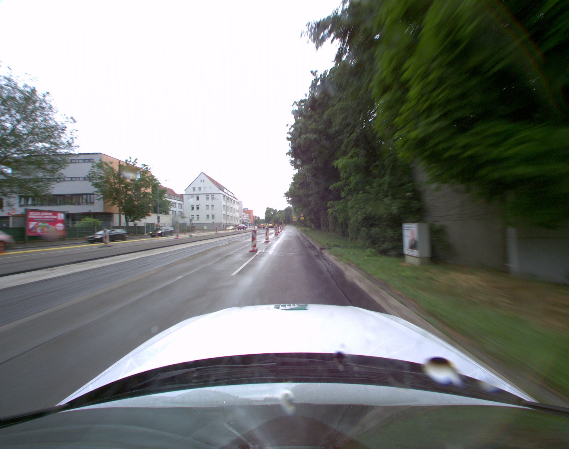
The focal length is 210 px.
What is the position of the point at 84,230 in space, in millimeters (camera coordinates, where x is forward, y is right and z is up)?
(27821, -26684, -919)

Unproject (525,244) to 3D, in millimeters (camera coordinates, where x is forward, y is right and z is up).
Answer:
(5506, 6136, -554)

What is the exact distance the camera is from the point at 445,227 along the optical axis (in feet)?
24.2

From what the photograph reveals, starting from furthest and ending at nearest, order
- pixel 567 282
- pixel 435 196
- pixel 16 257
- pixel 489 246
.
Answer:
pixel 16 257
pixel 435 196
pixel 489 246
pixel 567 282

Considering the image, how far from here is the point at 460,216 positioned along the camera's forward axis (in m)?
6.93

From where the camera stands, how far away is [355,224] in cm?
987

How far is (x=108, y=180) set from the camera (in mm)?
33821

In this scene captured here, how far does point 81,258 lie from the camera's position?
1007 centimetres

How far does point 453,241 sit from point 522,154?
475 cm

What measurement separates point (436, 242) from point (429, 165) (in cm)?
355

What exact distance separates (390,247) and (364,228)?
1.30 m

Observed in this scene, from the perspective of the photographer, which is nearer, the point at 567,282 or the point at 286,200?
the point at 567,282

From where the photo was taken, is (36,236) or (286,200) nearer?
(36,236)

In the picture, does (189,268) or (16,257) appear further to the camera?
(16,257)

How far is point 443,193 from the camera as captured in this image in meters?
7.40

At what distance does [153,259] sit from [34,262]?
4.37 m

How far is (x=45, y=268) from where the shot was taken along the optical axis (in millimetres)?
8042

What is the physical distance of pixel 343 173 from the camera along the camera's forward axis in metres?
12.6

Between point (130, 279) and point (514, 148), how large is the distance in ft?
29.7

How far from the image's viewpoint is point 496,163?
3627mm

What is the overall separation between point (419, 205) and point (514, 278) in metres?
3.60

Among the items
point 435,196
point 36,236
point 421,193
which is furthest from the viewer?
point 36,236

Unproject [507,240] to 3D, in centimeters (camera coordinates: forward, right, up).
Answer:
(572, 589, -46)
